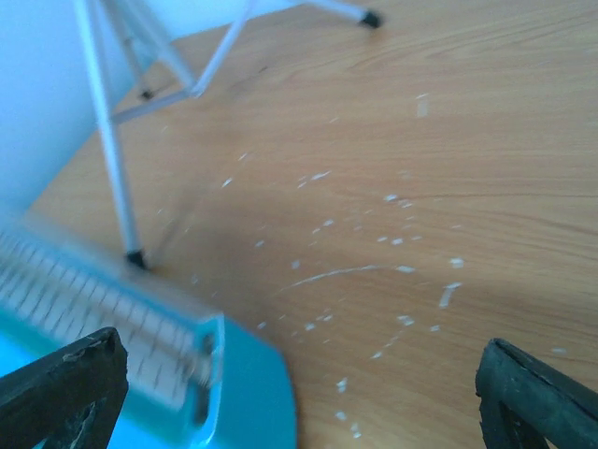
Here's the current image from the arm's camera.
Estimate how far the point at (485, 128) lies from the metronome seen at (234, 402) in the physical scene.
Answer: 278 mm
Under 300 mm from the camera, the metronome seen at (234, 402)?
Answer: yes
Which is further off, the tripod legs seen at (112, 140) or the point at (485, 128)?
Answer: the tripod legs seen at (112, 140)
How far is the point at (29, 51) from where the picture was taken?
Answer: 661 mm
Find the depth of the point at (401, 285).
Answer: 256 mm
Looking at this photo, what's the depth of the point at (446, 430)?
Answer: 198 mm
